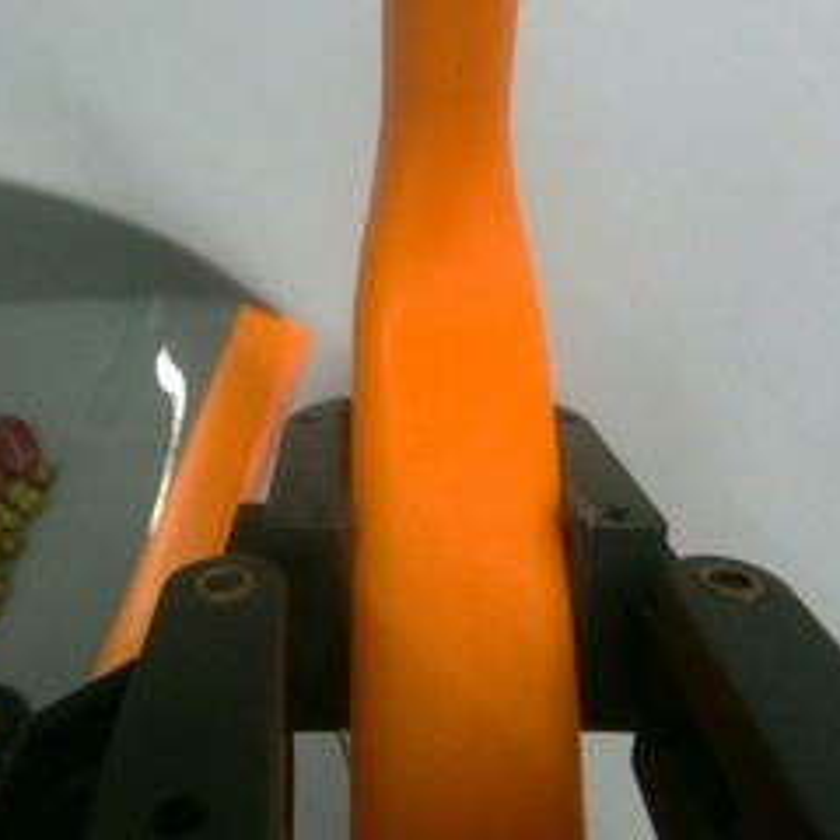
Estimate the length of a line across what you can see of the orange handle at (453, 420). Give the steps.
Actual size ≈ 2.3 cm
Edges: (355, 420), (551, 420)
Size in pixels = 551 - 355 = 196 px
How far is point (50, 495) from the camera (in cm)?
16.3
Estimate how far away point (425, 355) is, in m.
0.090
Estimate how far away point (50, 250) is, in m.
0.190
